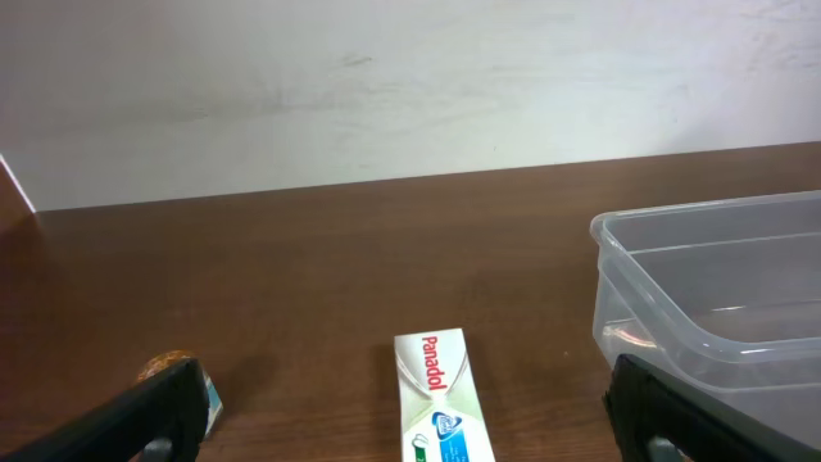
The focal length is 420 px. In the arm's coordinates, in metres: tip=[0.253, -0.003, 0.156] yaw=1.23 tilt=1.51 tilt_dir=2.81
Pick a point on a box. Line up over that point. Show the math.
Box: pixel (443, 421)
Where the gripper would land: below the picture
Gap right in the picture ≈ 0.008 m
Gap up in the picture ≈ 0.087 m
Picture right, in the arm's axes = (cos(yaw), sin(yaw)) = (cos(1.23), sin(1.23)) = (0.334, 0.942)
Picture up, in the arm's axes = (-sin(yaw), cos(yaw)) = (-0.942, 0.334)
Move = gap right × picture right + gap up × picture up = 0.008 × (0.334, 0.942) + 0.087 × (-0.942, 0.334) = (-0.079, 0.037) m
Goal = tip + move = (0.253, -0.003) + (-0.079, 0.037) = (0.174, 0.034) m
Distance to move = √((-0.079)² + 0.037²) = 0.087 m
Lined up already (within 0.02 m)? 0.087 ≥ 0.02, so no
